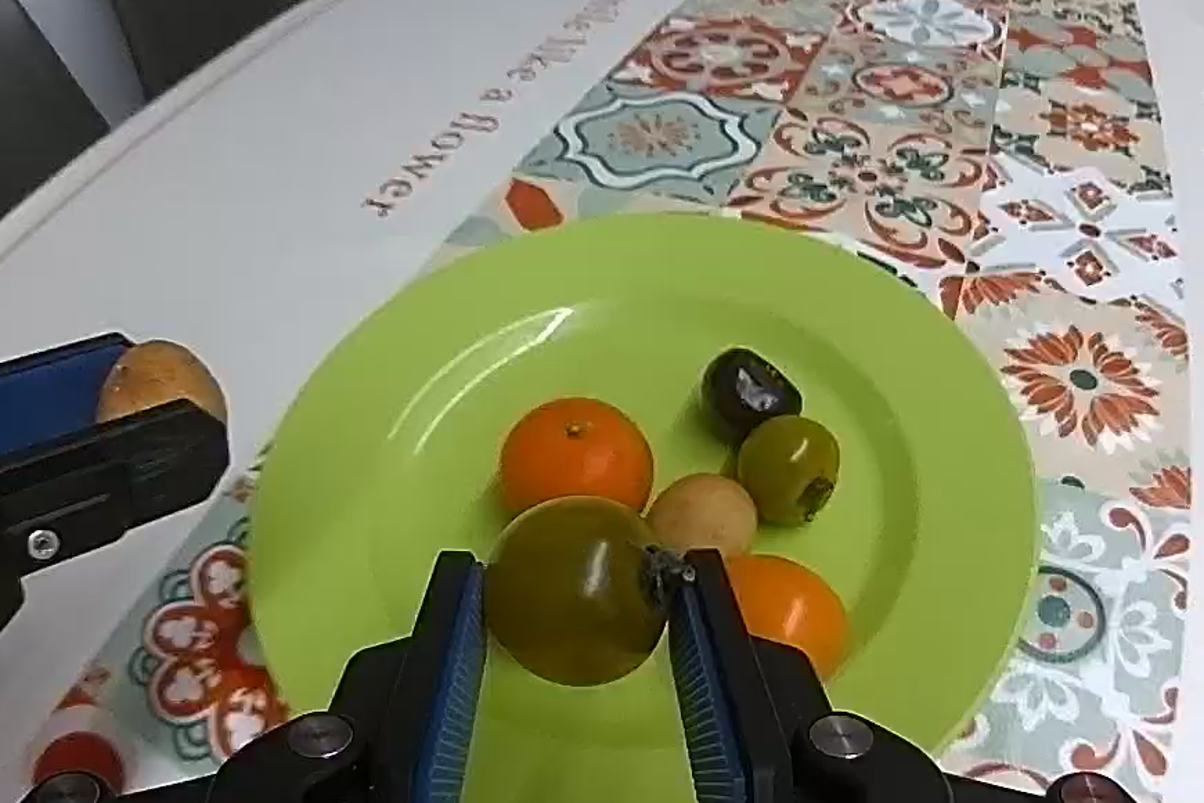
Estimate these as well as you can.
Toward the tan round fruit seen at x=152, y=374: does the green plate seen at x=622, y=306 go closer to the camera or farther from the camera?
Closer.
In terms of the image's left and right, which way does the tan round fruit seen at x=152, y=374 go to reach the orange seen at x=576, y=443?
Right.
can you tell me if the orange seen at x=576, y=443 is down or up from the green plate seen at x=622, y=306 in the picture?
Down.
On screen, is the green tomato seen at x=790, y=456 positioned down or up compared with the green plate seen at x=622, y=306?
Down.
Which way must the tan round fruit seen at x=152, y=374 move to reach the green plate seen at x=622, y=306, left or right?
Right.
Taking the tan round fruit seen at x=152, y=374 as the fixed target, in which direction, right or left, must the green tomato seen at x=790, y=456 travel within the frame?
Left.
